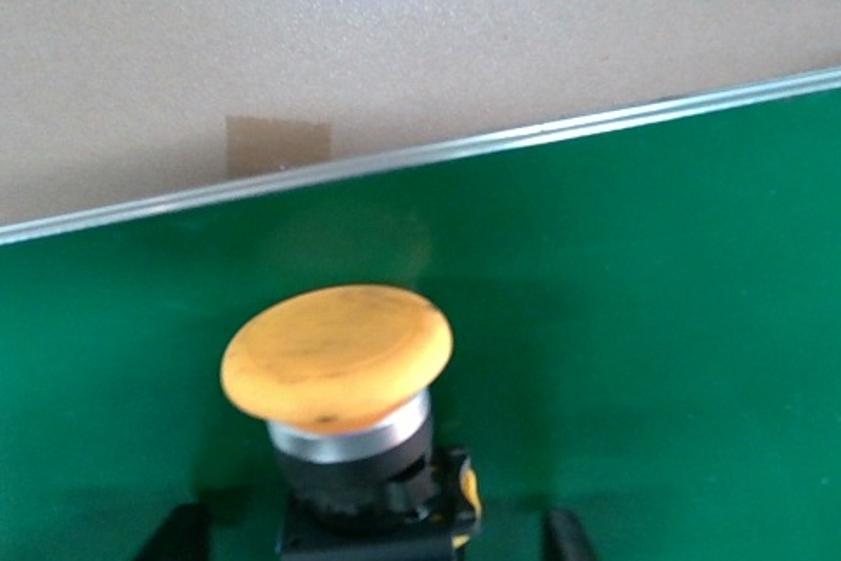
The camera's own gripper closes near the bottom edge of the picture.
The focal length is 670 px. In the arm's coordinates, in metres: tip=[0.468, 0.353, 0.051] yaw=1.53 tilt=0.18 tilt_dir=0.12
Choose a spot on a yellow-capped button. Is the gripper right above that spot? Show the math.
Yellow-capped button: at (341, 355)
Going straight down, the gripper lands at: (380, 534)
Offset right in the picture ≈ -0.004 m
Offset up in the picture ≈ 0.060 m
Picture right, in the arm's axes = (cos(yaw), sin(yaw)) = (cos(1.53), sin(1.53)) = (0.041, 0.999)
Picture up, in the arm's axes = (-sin(yaw), cos(yaw)) = (-0.999, 0.041)
Move = offset right × picture right + offset up × picture up = -0.004 × (0.041, 0.999) + 0.060 × (-0.999, 0.041) = (-0.060, -0.002) m
Goal = tip + move = (0.468, 0.353) + (-0.060, -0.002) = (0.408, 0.351) m
Distance to move = √((-0.060)² + (-0.002)²) = 0.060 m
Lined up (within 0.02 m)? 0.060 ≥ 0.02, so no
